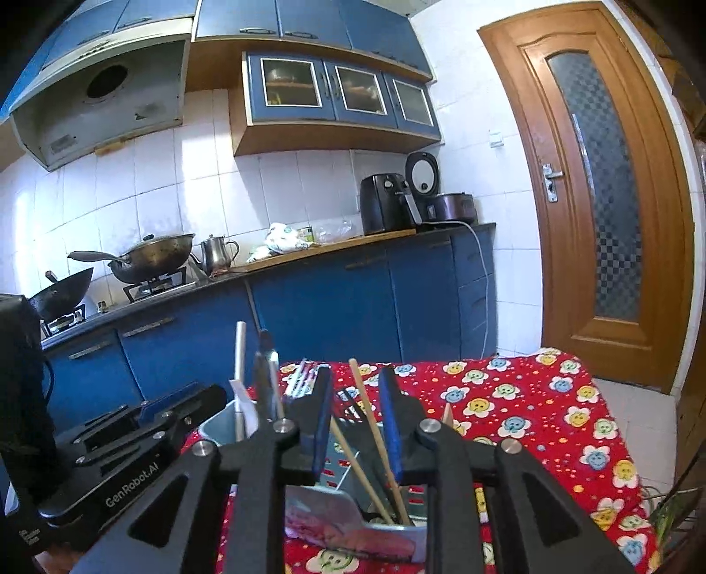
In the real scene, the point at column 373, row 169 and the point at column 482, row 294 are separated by 0.92 m, point to point.
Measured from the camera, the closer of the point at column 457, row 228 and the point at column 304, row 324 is the point at column 304, row 324.
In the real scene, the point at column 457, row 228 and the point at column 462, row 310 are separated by 0.38 m, point to point.
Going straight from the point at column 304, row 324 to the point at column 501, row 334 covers 1.21 m.
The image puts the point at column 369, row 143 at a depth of 1.26 m.
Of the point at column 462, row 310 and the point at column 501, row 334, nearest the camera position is the point at column 462, row 310.
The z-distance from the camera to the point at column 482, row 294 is 1.28 m.
